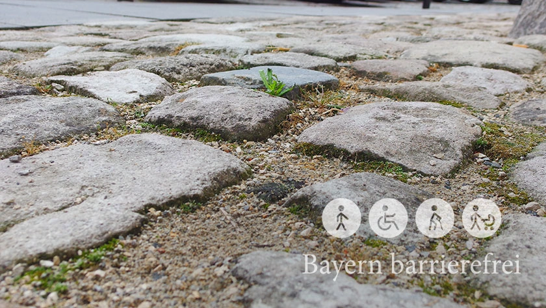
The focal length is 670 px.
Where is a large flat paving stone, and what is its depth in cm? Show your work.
Pixel: (400, 134)
Endpoints: (304, 130), (478, 137)
Apparent size = √((478 - 304)² + (137 - 130)²) = 174 px
Actual size ≈ 14.4 cm
Depth = focal length · actual size / apparent size = 670 · 14.4 / 174 = 55.4 cm
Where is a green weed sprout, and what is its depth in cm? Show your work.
Pixel: (273, 83)
Endpoints: (260, 71), (285, 94)
Apparent size = √((285 - 260)² + (94 - 71)²) = 34 px
Actual size ≈ 3.2 cm
Depth = focal length · actual size / apparent size = 670 · 3.2 / 34 = 63.1 cm
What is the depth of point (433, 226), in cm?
44.3
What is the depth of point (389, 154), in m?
0.521
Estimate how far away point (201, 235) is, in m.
0.430
